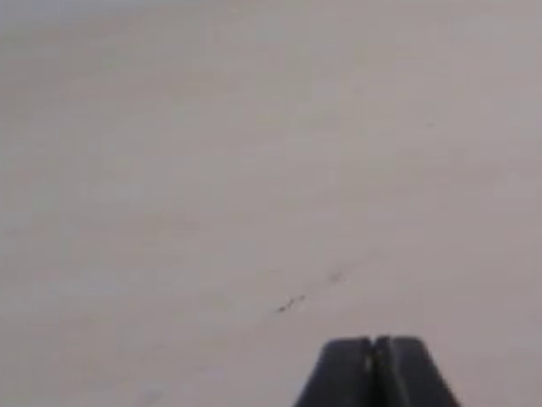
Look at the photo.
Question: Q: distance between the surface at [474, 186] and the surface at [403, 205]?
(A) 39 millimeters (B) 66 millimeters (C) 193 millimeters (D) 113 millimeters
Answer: (A)

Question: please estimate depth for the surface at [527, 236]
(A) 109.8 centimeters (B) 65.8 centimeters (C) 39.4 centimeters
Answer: (C)

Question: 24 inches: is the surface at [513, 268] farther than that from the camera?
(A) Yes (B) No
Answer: (B)

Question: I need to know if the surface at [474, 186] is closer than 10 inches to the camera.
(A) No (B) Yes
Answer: (A)

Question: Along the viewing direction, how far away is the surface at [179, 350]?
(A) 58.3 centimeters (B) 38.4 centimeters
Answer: (B)

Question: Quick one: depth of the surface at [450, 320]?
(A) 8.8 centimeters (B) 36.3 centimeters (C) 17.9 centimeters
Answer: (B)

